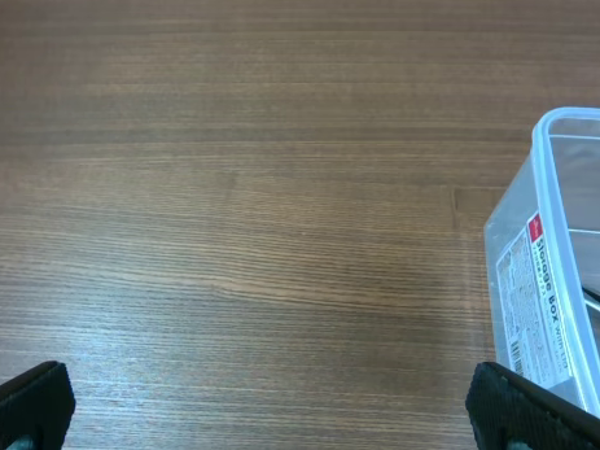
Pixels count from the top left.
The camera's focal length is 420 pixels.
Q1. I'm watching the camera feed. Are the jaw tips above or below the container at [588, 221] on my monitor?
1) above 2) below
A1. 2)

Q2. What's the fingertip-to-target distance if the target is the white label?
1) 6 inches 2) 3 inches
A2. 1)

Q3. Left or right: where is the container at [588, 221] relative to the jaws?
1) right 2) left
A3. 1)

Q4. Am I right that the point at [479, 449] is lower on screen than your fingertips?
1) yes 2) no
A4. 1)

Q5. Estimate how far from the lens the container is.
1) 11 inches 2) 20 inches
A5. 1)

